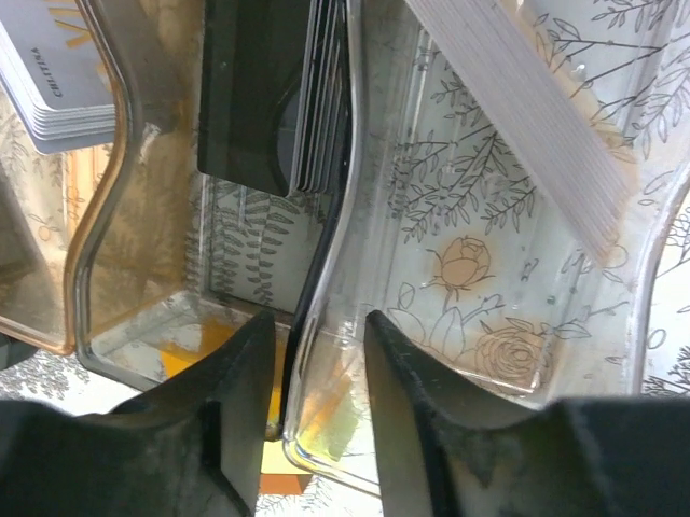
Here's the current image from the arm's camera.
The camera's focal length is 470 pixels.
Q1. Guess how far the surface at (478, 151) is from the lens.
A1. Its depth is about 158 mm.

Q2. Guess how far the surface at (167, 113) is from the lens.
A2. Its depth is about 174 mm.

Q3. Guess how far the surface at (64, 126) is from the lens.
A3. Its depth is about 151 mm.

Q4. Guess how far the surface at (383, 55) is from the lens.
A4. Its depth is about 160 mm.

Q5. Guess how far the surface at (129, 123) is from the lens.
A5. Its depth is about 152 mm.

